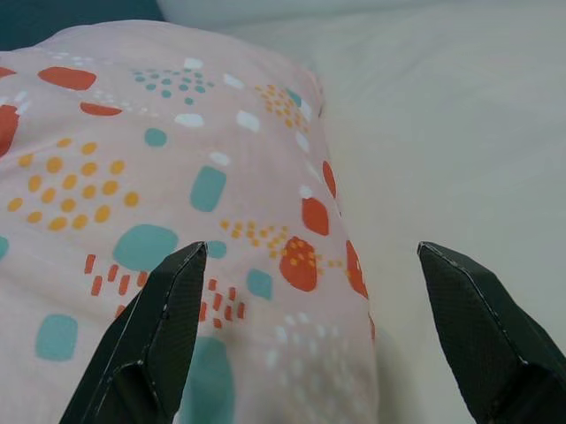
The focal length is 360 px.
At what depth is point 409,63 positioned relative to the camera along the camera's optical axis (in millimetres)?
644

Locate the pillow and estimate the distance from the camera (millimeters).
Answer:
(133, 169), 199 millimeters

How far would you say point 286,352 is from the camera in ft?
0.53

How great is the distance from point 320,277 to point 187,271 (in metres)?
0.13

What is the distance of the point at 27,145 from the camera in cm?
19.5

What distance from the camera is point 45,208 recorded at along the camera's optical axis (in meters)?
0.17

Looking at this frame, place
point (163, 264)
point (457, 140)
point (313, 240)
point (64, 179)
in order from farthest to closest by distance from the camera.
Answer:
1. point (457, 140)
2. point (313, 240)
3. point (64, 179)
4. point (163, 264)

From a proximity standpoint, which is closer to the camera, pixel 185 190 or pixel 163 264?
pixel 163 264

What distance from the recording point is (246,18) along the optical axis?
89.7 cm

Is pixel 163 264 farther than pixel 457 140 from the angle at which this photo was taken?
No

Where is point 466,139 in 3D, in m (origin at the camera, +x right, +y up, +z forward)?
(0.240, 0.090, 0.466)

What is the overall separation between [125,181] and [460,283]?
6.49 inches

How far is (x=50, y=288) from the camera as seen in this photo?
5.80 inches

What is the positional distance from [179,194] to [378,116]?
0.43 metres

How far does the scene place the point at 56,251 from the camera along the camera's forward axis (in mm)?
157

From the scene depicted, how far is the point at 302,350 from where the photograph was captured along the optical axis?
0.549 ft

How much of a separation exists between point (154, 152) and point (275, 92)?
0.16 m

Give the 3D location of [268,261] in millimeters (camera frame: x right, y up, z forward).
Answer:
(-8, -30, 194)
